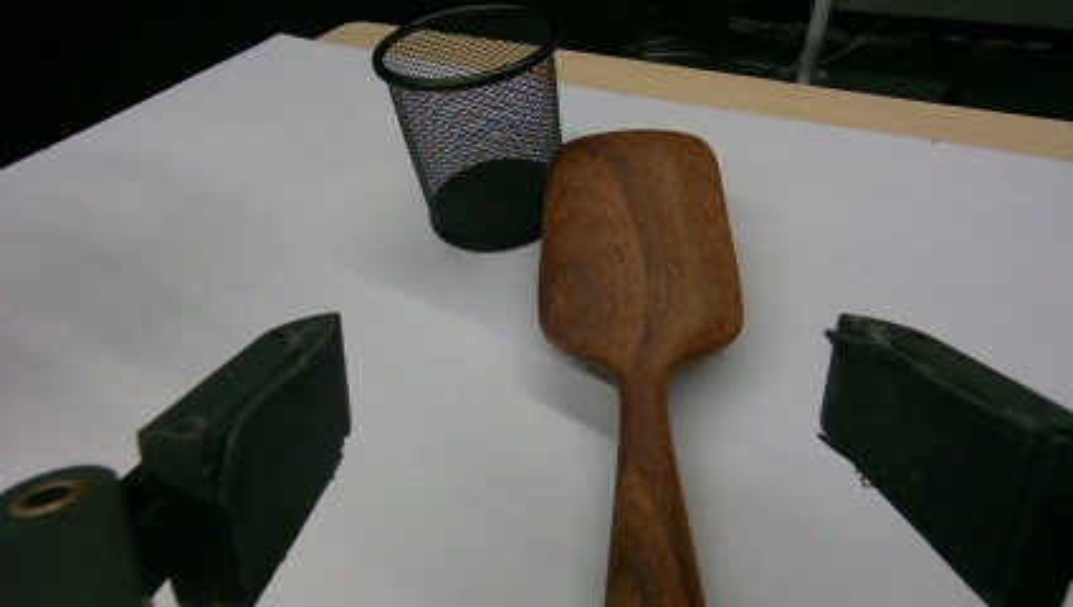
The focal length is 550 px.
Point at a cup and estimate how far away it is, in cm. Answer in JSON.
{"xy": [479, 82], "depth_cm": 23.1}
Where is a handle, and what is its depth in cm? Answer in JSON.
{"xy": [654, 575], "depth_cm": 15.8}
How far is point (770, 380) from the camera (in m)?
0.225
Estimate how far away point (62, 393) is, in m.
0.266
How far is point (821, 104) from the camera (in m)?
0.403
